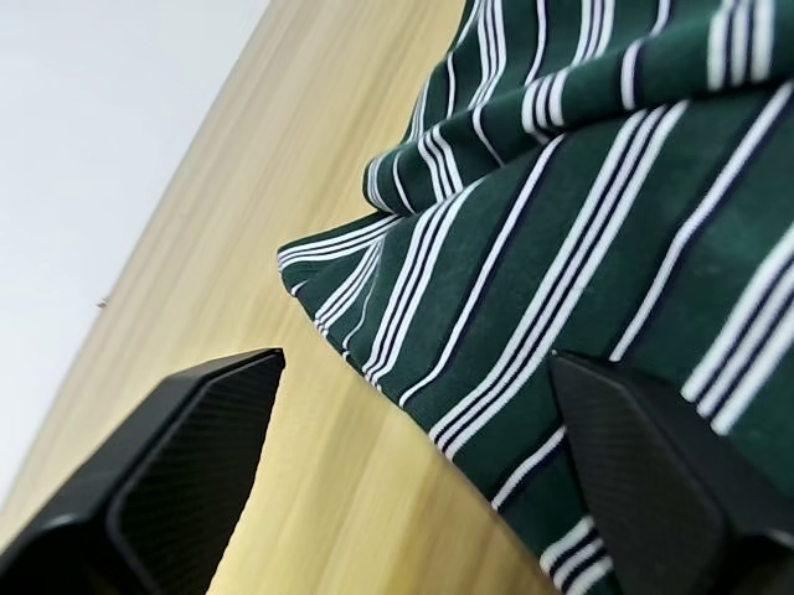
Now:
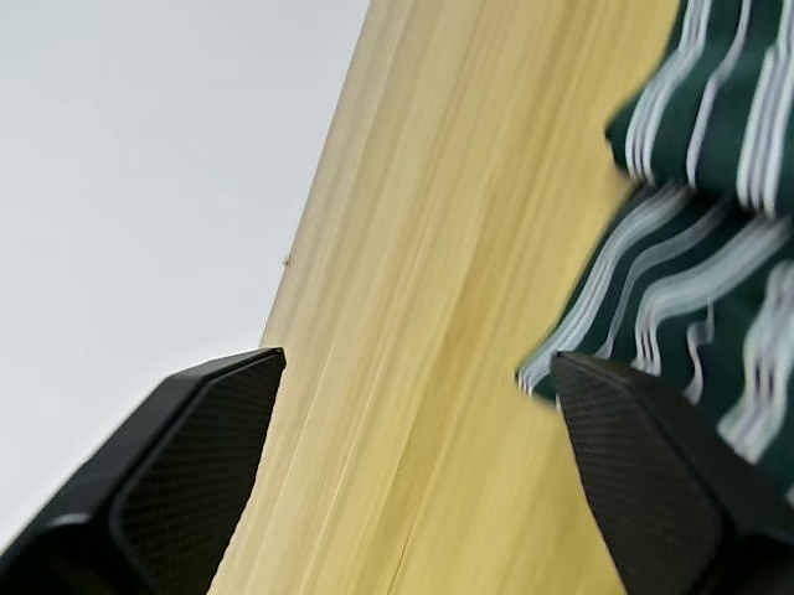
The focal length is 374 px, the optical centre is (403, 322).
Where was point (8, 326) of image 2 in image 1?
out of view
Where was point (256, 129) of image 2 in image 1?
[31, 139]
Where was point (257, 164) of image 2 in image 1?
[28, 180]
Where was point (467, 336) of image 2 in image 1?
hidden
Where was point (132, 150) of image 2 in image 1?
out of view
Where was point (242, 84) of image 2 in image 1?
[18, 87]
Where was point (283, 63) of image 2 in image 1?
[81, 71]
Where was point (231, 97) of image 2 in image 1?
[0, 99]
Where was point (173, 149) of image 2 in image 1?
out of view
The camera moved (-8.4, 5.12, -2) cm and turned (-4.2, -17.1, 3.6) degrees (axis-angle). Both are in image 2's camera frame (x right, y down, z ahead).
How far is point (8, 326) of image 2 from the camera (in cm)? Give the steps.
In image 1: out of view, so can't triangulate
Estimated depth ≈ 42.7 cm
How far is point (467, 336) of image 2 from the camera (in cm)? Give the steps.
In image 1: hidden, so can't triangulate
Estimated depth ≈ 22.6 cm
